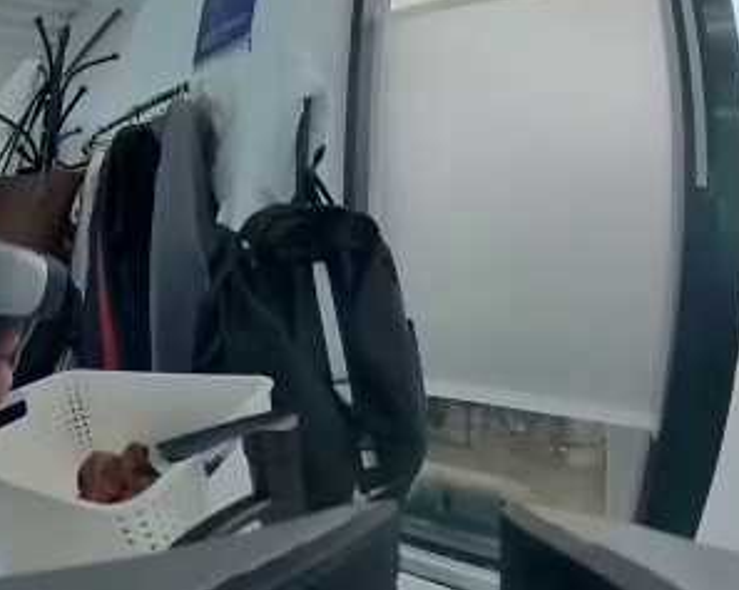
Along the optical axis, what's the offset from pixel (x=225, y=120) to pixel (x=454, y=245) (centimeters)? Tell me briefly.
21.7 cm farther.
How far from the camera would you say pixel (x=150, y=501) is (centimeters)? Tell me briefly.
I'd estimate 21.8 cm.
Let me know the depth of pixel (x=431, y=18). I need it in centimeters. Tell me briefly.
Around 104.3 cm.
